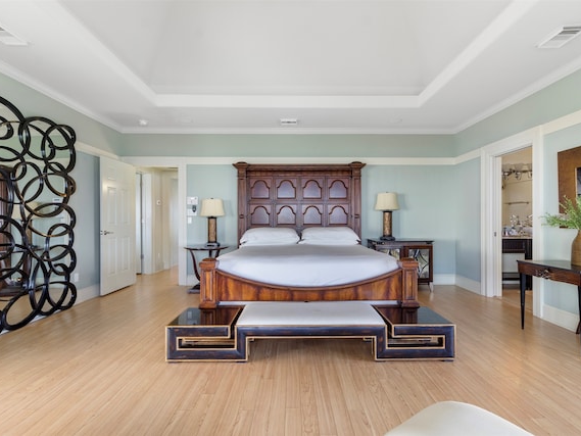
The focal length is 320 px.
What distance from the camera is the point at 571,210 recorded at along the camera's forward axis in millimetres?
2765

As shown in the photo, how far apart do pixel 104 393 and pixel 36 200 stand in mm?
2609

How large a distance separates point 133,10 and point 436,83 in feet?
10.7

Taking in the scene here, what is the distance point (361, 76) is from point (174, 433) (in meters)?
4.11

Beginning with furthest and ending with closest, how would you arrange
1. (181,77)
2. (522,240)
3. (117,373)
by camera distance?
(522,240)
(181,77)
(117,373)

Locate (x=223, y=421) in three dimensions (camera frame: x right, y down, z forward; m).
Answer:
(-0.36, 1.09, 1.74)

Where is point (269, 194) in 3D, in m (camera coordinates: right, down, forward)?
(-0.33, -0.37, 5.13)

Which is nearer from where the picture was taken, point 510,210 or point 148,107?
point 148,107

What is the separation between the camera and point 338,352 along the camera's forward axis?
8.50 ft

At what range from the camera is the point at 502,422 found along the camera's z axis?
1099 millimetres

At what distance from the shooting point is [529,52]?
2.81 meters

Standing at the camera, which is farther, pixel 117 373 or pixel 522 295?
pixel 522 295

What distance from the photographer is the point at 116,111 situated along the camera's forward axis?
449cm

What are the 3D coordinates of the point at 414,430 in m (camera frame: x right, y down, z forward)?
(0.41, 0.71, 1.07)

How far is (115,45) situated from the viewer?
3255 mm

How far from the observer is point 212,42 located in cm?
377

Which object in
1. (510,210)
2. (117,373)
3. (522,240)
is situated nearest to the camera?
(117,373)

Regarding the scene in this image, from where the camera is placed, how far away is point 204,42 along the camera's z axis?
3768 mm

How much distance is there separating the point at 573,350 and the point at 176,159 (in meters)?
5.32

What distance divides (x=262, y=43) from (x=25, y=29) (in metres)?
2.19

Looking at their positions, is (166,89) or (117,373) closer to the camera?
(117,373)

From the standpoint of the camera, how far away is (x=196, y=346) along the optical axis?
2.50 m

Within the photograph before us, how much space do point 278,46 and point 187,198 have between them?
8.85 feet
